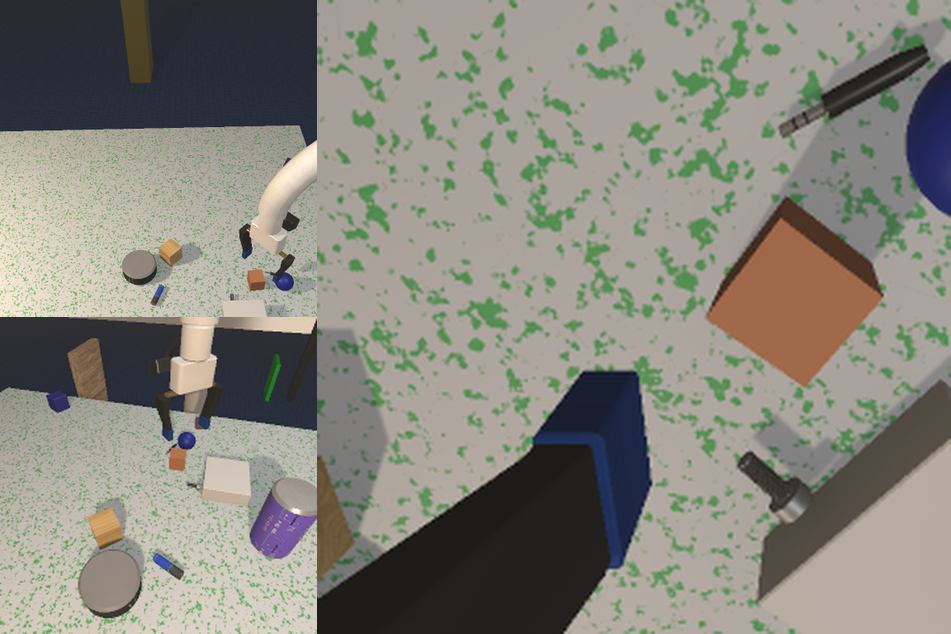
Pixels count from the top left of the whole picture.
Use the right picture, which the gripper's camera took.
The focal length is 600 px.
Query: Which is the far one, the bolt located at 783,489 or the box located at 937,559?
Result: The bolt
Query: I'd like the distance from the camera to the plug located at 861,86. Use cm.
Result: 15.3 centimeters
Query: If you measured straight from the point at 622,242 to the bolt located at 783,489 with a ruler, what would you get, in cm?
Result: 9.9 centimeters
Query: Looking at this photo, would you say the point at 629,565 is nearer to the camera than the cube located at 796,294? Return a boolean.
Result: False
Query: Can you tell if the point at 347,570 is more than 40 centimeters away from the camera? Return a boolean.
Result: False
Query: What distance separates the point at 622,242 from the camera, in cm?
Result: 19.6 centimeters
